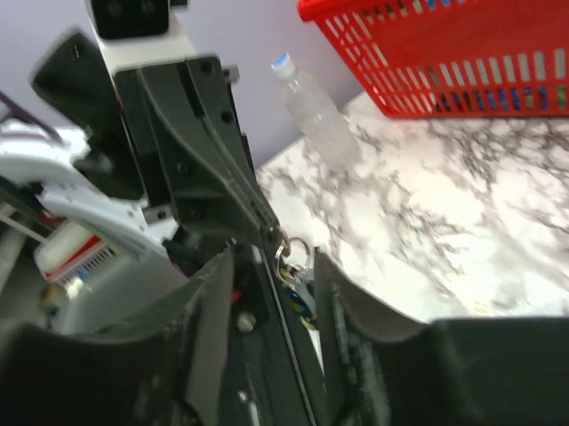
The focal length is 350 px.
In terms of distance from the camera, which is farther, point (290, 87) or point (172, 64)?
point (290, 87)

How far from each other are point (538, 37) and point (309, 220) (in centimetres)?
36.4

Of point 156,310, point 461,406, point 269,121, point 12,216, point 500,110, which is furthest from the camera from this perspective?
point 12,216

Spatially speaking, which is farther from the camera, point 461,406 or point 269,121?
point 269,121

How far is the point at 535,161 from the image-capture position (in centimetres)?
41.4

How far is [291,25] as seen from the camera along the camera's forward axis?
0.627m

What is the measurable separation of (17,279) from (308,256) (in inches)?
113.45

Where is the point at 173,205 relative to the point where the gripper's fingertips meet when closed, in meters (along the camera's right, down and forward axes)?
(-0.066, -0.026, 0.073)

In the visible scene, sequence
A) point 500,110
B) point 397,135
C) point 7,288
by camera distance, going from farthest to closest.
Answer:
point 7,288 → point 397,135 → point 500,110

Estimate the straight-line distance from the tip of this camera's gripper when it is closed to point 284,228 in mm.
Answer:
446

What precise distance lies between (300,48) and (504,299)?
1.770 ft

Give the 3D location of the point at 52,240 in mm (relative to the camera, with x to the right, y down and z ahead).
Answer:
(-1400, 151, 2066)

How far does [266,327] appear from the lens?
0.492 meters

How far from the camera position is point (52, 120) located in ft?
1.941

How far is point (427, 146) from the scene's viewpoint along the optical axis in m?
0.525

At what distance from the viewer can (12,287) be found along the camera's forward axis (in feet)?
8.092

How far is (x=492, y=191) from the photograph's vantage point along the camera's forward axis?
16.68 inches

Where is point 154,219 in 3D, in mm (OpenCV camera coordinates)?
(-86, 3, 225)

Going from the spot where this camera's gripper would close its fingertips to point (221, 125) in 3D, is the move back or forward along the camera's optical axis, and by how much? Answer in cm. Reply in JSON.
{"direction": "forward", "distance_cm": 5.2}

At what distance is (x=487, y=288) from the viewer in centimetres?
36.1

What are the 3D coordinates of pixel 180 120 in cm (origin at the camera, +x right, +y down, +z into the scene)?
(-5.9, -5.3, 19.3)

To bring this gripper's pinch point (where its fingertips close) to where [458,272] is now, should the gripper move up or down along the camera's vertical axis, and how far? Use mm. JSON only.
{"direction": "down", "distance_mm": 44}

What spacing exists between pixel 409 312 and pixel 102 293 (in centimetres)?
71.9

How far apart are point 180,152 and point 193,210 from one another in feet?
0.122

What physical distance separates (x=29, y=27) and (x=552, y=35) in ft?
2.215

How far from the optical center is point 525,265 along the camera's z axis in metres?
0.354

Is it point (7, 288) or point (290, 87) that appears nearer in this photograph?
point (290, 87)
